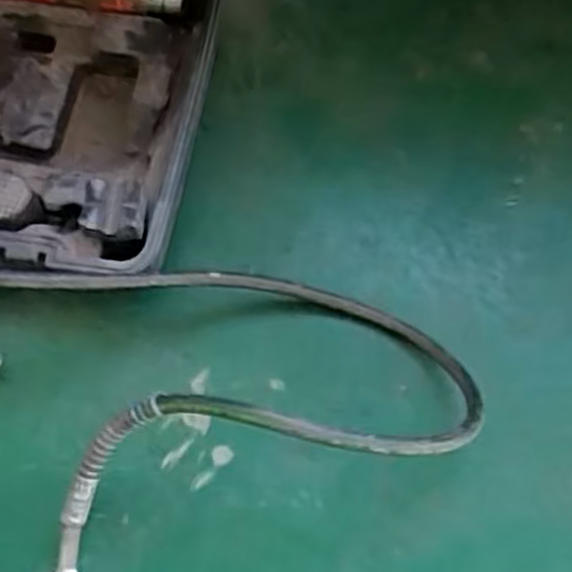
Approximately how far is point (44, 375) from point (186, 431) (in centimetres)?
15.7

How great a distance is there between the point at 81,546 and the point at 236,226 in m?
0.34

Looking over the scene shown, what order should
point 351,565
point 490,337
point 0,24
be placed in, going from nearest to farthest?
point 351,565
point 490,337
point 0,24

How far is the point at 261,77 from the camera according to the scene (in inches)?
34.78

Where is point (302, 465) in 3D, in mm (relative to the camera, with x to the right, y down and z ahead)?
(16, 165, 740)

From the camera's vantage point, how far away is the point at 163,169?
30.51 inches

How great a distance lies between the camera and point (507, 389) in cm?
77.0

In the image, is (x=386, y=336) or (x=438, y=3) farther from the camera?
(x=438, y=3)

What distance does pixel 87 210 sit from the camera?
726mm

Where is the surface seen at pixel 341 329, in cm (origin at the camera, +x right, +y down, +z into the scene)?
(5.6, 4.3, 78.6)

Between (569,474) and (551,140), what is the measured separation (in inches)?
14.44

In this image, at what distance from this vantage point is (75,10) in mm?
863

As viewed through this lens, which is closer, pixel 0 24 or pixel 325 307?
pixel 325 307

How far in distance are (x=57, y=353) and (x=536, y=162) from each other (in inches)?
21.91

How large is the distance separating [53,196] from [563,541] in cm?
58.5

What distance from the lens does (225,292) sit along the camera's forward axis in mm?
793

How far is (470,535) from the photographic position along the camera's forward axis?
724 millimetres

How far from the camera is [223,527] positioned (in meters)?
0.73

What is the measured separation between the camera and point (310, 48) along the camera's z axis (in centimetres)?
89.8

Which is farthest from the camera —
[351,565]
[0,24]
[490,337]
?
[0,24]

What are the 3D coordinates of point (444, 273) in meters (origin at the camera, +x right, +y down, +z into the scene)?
(0.167, -0.014, 0.813)

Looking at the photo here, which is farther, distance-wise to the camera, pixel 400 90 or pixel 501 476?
pixel 400 90

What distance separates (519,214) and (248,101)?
1.078 ft
